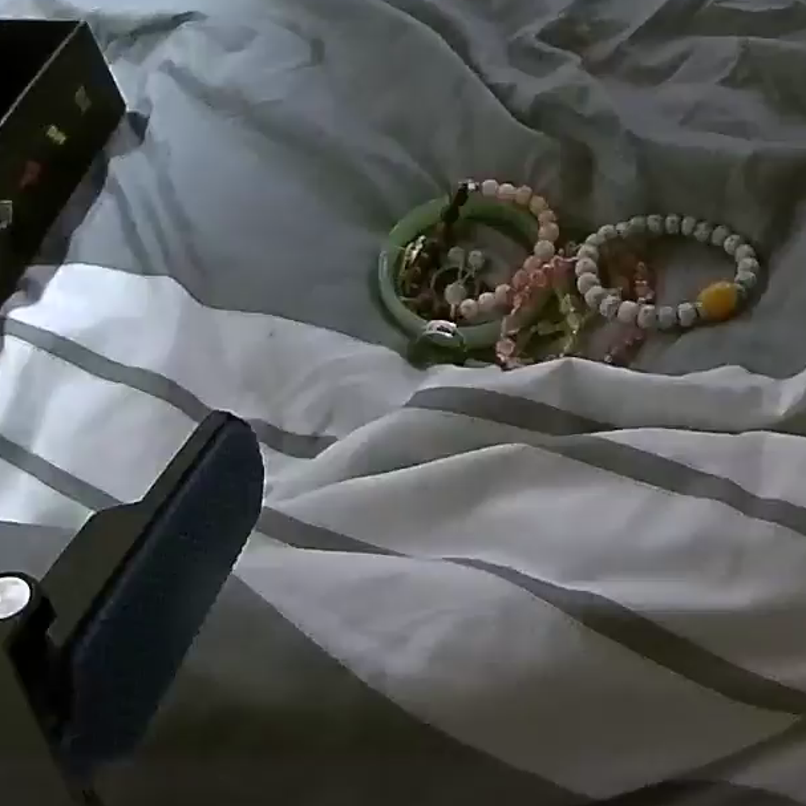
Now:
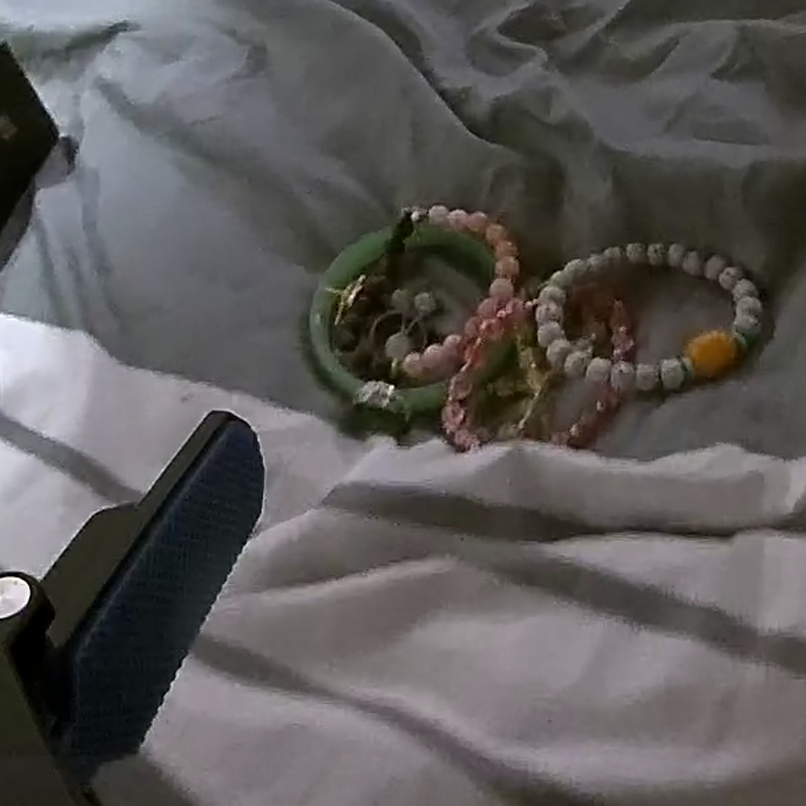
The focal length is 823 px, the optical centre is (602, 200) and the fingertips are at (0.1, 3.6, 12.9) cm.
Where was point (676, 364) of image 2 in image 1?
[690, 307]
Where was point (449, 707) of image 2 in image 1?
[519, 557]
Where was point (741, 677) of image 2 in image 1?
[749, 532]
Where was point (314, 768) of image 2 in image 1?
[412, 606]
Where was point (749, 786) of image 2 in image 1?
[759, 614]
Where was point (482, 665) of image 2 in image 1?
[546, 524]
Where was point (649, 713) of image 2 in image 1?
[680, 556]
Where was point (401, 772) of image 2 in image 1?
[487, 606]
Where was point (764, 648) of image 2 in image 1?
[766, 510]
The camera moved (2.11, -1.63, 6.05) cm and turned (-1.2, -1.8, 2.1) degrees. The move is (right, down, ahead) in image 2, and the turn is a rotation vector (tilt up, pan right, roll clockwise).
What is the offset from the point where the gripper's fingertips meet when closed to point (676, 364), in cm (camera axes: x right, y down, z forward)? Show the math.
In image 1: (690, 307)
Lens distortion: small
With the camera's turn undone = (690, 307) rotated by (1.2, 1.8, -2.1) degrees = (720, 286)
Shift in y = 286 - 364 = -78 px
Pixels from centre = 286 - 200 = 86 px
Depth = (focal length × move down - pixels from centre × move ahead) / shift = (823 × (-1.63) - 86 × 6.05) / (-78) = (-1341.49 - 520.3) / (-78) = -1861.79 / (-78) = 23.9 cm
Right of the camera = (x - centre x) × depth / focal length = (676 - 602) × 23.9 / 823 = 2.1 cm
Down from the camera = (y - centre y) × depth / focal length = (364 - 200) × 23.9 / 823 = 4.8 cm
From the fingertips = (right, down, depth) - fingertips = (2.1, 4.8, 23.9) - (0.1, 3.6, 12.9) = (2.0, 1.2, 11.0) cm
Between the fingers? no
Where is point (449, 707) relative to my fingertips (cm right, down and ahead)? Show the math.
In image 1: (519, 557)
Lens distortion: too large to triangulate
Depth ≈ 15.4 cm
Right of the camera ≈ -3.4 cm
Down from the camera ≈ 11.2 cm
From the fingertips = (right, down, depth) - fingertips = (-3.4, 11.2, 15.4) - (0.1, 3.6, 12.9) = (-3.5, 7.6, 2.5) cm
Between the fingers? no
